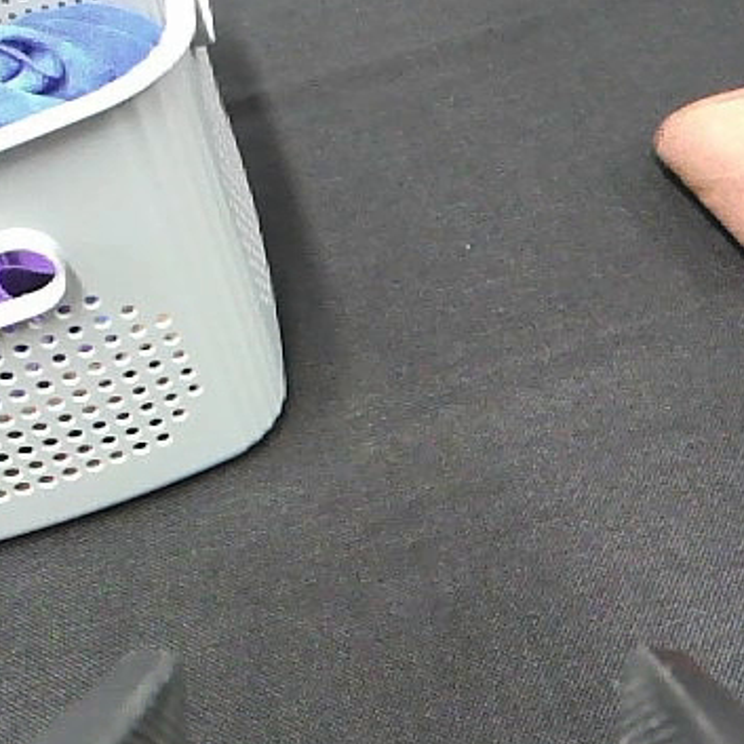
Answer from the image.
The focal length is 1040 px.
* **fingertips to the basket at 45,390 (cm):** 32
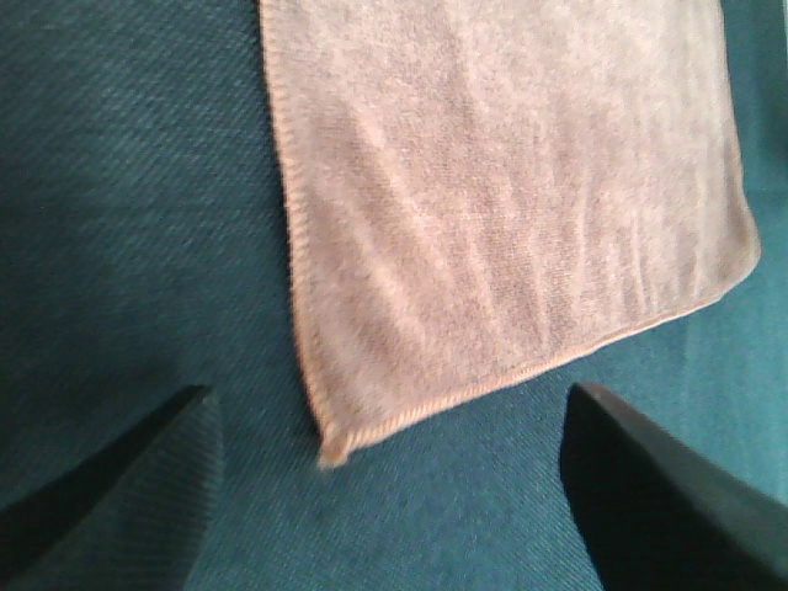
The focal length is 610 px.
* **fingertips to the towel at 504,198 (cm):** 13
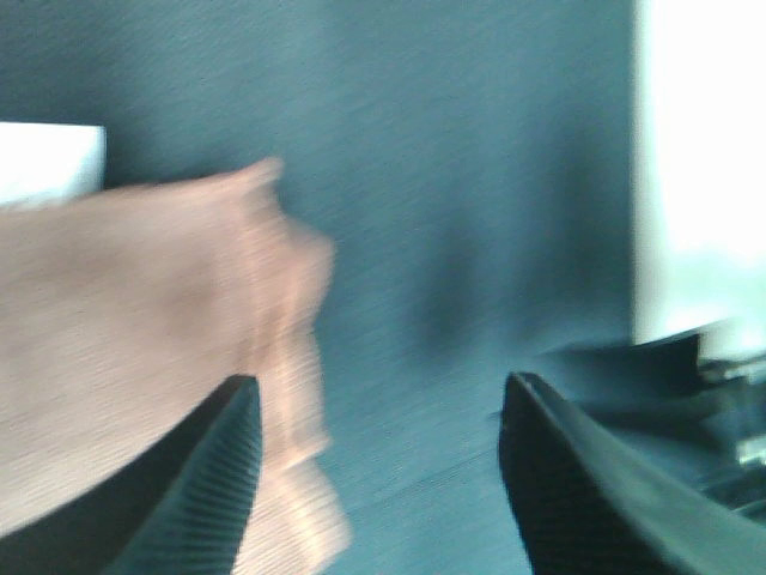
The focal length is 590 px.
* **fingertips to the towel at 132,336 (cm):** 10
